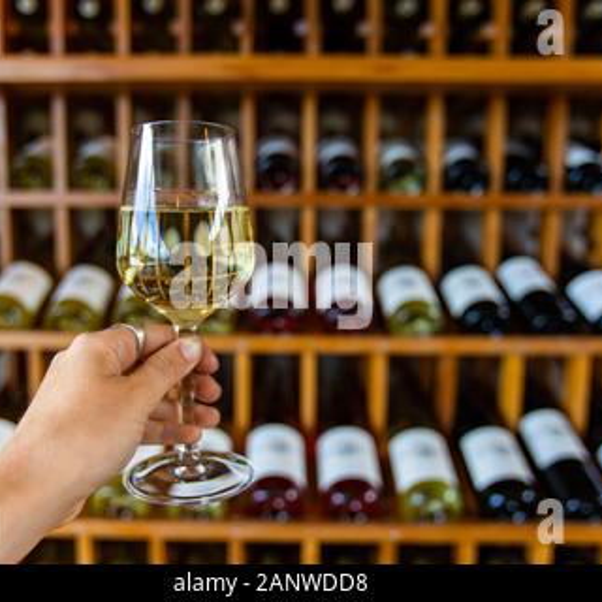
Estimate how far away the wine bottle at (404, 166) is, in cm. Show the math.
Edge pixels: (402, 139), (402, 193)
Real size: about 7.8 cm
Size in the image = 193 - 139 = 54 px
Focal length: about 730 px
Distance = focal length * real size / size in the image = 730 * 7.8 / 54 = 105.4 cm
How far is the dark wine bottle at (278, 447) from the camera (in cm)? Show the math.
Edge pixels: (280, 355), (274, 519)
Real size: about 21.4 cm
Size in the image = sqrt((280 - 274)^2 + (519 - 355)^2) = 164 px
Distance = focal length * real size / size in the image = 730 * 21.4 / 164 = 95.3 cm
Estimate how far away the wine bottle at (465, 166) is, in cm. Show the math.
Edge pixels: (464, 139), (464, 192)
Real size: about 7.7 cm
Size in the image = 192 - 139 = 53 px
Distance = focal length * real size / size in the image = 730 * 7.7 / 53 = 106.1 cm
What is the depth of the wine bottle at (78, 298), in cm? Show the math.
Edge pixels: (92, 264), (69, 332)
Real size: about 9.8 cm
Size in the image = sqrt((92 - 69)^2 + (332 - 264)^2) = 72 px
Distance = focal length * real size / size in the image = 730 * 9.8 / 72 = 99.4 cm
